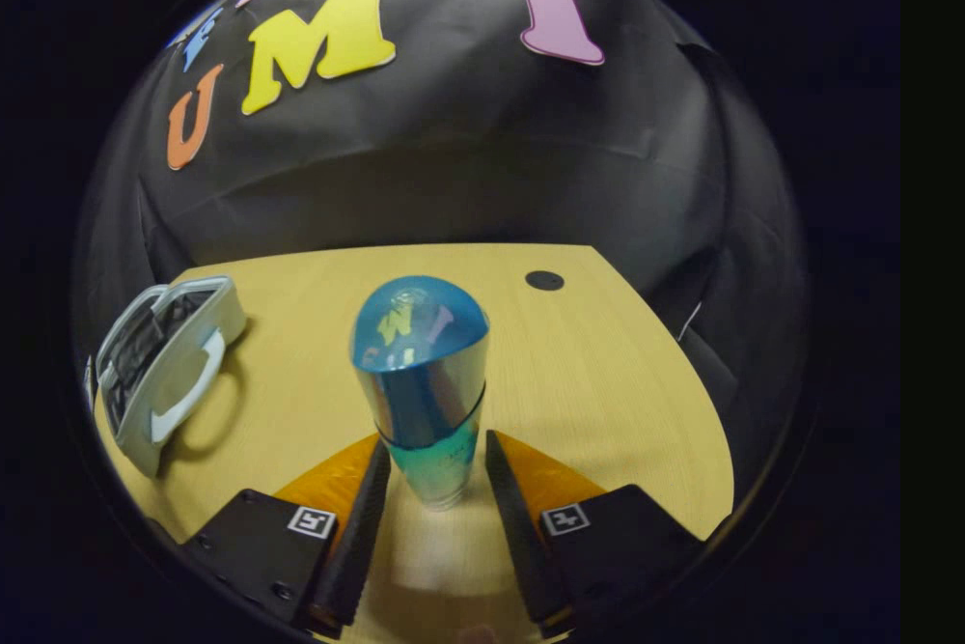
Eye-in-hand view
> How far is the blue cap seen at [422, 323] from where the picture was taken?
About 7 centimeters.
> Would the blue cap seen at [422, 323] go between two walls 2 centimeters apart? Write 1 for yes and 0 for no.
0
